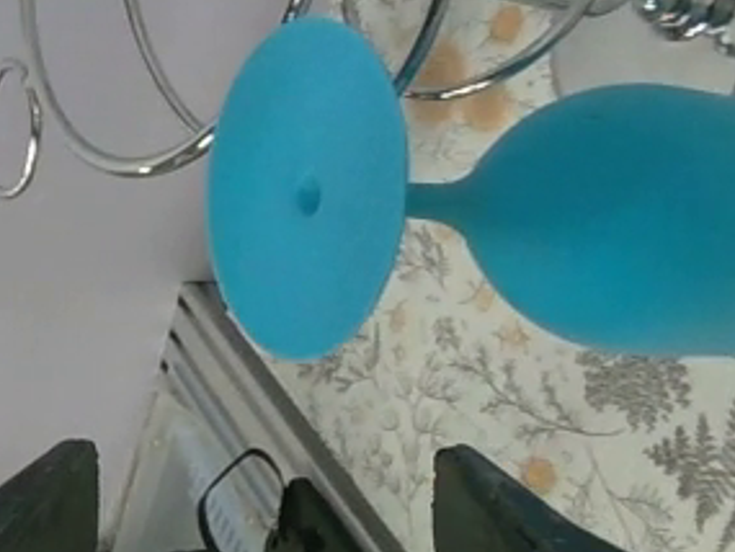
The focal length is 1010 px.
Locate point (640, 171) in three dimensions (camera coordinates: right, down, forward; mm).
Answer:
(68, -26, 262)

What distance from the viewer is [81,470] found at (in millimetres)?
128

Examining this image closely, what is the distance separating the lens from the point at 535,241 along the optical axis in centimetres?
26.2

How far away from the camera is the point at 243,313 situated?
240 millimetres

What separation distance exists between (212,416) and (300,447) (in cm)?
11.8

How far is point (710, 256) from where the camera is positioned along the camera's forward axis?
0.884 ft

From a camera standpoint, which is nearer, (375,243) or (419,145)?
(375,243)

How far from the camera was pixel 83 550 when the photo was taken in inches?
5.13

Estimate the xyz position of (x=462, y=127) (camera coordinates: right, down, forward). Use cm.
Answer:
(4.8, -7.7, 53.9)

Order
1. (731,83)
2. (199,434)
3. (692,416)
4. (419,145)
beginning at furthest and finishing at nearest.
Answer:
(199,434)
(419,145)
(692,416)
(731,83)

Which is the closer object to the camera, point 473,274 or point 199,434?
point 473,274

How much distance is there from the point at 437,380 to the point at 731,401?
0.570ft

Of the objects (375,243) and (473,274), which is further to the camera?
(473,274)

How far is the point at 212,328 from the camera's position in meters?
0.742

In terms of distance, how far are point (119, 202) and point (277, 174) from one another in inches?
19.66

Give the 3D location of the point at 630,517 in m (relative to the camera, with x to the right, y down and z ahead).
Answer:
(0.114, 0.105, 0.447)

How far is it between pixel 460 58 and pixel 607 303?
299 millimetres

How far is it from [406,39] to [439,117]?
0.183 ft

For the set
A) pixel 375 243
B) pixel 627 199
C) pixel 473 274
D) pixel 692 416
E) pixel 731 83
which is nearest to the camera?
pixel 375 243

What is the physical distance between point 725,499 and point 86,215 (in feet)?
1.527

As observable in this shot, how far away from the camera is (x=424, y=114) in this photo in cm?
56.4

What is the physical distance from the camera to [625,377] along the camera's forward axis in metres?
0.452

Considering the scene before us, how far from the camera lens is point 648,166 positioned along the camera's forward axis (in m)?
0.263
